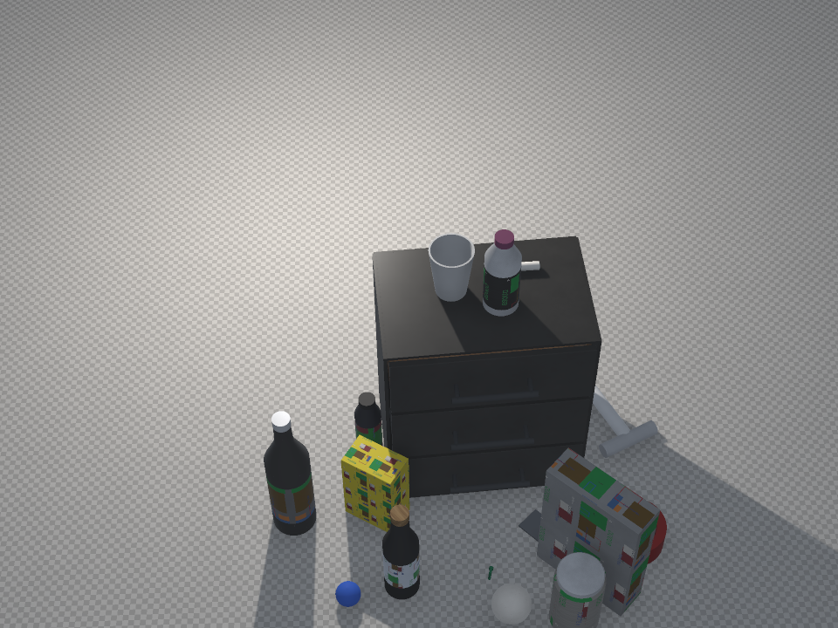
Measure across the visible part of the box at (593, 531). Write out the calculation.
Actual size ≈ 20.2 cm
Edges: (543, 497), (646, 567)
Size in pixels = sqrt((646 - 543)^2 + (567 - 497)^2) = 125 px
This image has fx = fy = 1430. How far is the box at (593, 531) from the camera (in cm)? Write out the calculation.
Depth = focal length * actual size / size in pixels = 1430 * 20.2 / 125 = 231.1 cm
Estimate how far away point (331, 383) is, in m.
2.688
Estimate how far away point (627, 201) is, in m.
2.979
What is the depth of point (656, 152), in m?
3.071
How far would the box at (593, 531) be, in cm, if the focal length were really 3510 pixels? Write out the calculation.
Depth = focal length * actual size / size in pixels = 3510 * 20.2 / 125 = 567.2 cm
